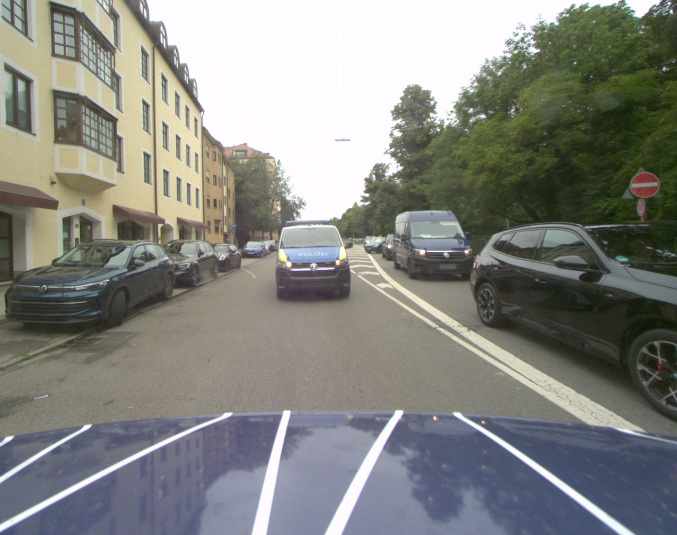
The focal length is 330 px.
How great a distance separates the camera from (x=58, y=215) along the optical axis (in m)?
10.7

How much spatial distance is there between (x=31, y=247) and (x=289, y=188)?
53.1 meters

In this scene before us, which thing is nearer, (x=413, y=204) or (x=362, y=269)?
(x=362, y=269)

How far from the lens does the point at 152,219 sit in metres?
17.5

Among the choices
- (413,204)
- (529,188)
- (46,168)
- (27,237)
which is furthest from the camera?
(413,204)

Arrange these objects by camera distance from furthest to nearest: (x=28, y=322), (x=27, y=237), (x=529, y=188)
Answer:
(x=529, y=188), (x=27, y=237), (x=28, y=322)

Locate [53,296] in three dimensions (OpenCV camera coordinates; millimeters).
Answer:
(-4739, 509, 4891)

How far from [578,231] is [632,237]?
3.29 metres

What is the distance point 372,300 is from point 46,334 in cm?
721

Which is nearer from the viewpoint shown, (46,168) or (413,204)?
(46,168)

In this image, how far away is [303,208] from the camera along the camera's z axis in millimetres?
62036

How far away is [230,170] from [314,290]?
44.5 m

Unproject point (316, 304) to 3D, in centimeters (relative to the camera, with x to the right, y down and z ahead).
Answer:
(-62, 91, 839)

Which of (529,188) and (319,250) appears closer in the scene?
(319,250)

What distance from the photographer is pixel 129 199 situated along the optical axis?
1621 cm

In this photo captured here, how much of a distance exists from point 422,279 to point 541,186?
48.4ft

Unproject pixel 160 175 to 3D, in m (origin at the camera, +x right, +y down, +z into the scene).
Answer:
(-12.04, -6.12, 20.37)

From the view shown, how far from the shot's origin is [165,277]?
319 inches

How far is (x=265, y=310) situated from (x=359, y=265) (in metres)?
12.1

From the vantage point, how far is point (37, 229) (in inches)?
383

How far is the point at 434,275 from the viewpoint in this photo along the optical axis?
38.4ft

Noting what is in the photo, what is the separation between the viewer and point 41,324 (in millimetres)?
4843

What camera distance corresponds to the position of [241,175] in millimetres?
62141
